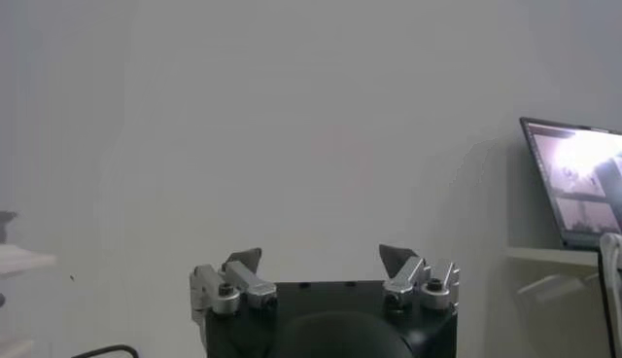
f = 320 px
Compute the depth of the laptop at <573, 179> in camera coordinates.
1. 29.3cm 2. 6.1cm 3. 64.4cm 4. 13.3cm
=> 3
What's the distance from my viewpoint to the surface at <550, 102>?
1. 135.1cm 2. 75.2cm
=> 2
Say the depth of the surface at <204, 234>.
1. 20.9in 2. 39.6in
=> 1
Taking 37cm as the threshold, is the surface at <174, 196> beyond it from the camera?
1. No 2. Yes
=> 2
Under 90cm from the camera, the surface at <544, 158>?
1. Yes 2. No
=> 1
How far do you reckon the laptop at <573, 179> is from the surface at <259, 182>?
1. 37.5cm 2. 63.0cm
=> 2
